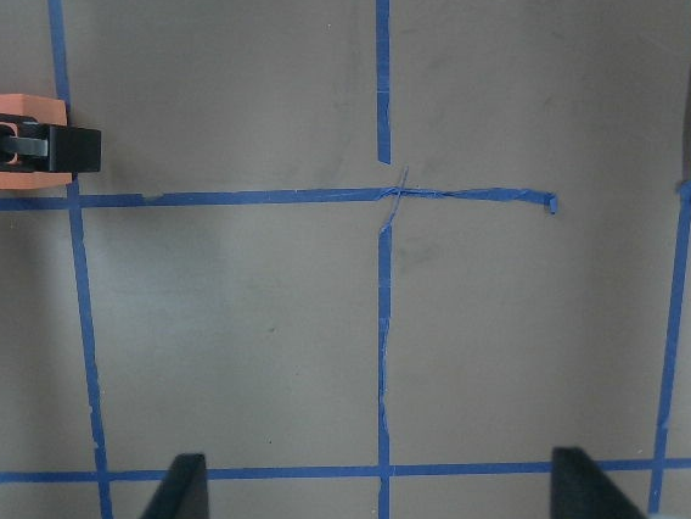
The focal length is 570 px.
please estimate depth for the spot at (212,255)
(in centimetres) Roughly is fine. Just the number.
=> 45
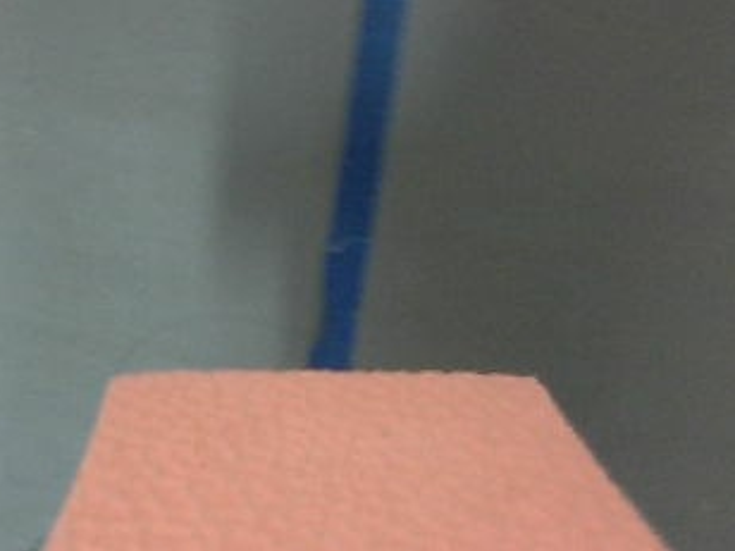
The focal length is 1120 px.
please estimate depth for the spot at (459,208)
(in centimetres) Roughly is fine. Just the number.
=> 26
